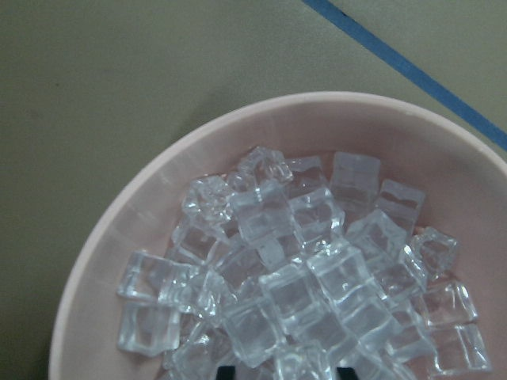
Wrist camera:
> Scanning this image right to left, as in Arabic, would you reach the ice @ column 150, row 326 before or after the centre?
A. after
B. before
A
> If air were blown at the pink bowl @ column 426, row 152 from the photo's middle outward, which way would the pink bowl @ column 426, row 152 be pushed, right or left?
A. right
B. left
A
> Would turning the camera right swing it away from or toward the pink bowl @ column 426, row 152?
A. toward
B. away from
A
